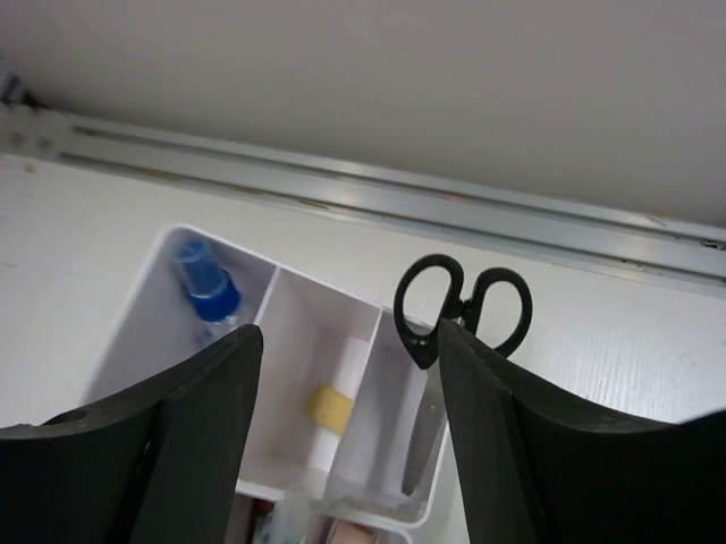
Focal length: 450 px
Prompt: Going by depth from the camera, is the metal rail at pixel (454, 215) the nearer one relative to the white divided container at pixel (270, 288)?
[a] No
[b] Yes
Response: a

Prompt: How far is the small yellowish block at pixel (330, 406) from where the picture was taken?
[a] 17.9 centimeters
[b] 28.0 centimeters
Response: b

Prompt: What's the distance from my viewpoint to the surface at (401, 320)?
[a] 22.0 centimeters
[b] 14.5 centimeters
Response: a

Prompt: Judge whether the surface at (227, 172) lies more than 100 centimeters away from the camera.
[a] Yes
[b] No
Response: b

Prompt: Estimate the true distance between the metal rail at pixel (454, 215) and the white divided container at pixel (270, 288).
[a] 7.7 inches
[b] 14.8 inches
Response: a

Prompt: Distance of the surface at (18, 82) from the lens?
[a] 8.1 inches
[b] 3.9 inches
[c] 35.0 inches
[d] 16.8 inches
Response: d

